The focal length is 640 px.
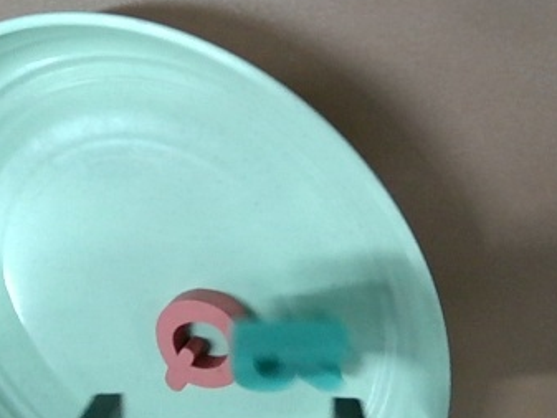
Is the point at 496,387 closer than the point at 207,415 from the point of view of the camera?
Yes

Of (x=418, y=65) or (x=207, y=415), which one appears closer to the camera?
(x=418, y=65)

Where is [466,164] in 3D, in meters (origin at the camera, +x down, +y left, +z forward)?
(-0.012, -0.050, 0.171)

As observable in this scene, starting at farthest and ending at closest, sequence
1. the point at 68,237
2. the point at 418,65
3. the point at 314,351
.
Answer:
1. the point at 68,237
2. the point at 314,351
3. the point at 418,65

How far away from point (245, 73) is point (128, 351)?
12.2cm

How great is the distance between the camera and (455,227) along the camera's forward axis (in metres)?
0.178

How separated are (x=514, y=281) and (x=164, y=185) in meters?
0.106

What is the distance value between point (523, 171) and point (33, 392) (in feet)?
0.640

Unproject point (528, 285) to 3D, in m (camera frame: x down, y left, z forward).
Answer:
(0.021, -0.069, 0.178)

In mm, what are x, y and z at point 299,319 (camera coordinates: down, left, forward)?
(34, -6, 197)

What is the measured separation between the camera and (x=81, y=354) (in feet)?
0.768

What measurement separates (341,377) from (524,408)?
5.5 cm

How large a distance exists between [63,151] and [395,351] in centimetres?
12.0

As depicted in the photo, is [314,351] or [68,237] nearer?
[314,351]

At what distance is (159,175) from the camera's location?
0.196 m

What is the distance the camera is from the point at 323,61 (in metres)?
0.172

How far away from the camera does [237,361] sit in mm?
186

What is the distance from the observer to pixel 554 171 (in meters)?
0.165

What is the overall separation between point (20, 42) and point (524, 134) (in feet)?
0.450

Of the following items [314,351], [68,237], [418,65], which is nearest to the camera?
[418,65]

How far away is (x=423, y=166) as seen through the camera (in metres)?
0.174

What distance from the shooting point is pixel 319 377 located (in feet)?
0.632

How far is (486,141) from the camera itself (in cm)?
16.7
